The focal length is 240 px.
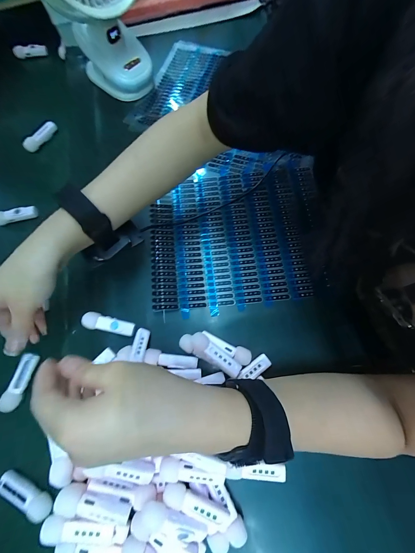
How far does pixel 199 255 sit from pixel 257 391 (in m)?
0.20

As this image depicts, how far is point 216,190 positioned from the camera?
36.5cm

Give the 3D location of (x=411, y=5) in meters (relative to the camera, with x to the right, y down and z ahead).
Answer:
(0.103, -0.137, 0.119)

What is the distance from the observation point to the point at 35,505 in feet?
0.79

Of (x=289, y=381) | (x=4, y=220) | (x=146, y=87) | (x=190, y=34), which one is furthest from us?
(x=190, y=34)

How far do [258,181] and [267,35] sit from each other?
19.5cm

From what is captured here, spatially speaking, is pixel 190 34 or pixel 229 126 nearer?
pixel 229 126

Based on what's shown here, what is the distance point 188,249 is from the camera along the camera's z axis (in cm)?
33.2

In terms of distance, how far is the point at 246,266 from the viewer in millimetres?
324

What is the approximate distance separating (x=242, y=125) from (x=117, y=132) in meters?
0.29

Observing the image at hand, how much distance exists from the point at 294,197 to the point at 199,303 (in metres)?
0.22

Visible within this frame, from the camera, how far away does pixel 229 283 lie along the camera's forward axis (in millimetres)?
316

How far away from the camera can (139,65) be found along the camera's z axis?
40.1 cm

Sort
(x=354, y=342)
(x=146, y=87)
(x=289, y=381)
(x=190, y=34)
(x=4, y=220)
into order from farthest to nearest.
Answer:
(x=190, y=34)
(x=146, y=87)
(x=4, y=220)
(x=354, y=342)
(x=289, y=381)

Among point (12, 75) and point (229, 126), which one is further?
point (12, 75)

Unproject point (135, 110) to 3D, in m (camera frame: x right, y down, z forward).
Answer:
(-0.129, -0.298, 0.423)

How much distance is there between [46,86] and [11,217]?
385 mm

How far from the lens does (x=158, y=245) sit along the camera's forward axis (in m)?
0.33

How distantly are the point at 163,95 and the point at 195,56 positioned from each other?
0.12 metres

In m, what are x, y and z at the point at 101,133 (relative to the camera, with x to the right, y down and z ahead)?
(-0.191, -0.259, 0.427)

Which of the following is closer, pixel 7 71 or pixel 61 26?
pixel 61 26

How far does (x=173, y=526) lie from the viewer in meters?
0.21

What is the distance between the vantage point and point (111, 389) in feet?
0.46
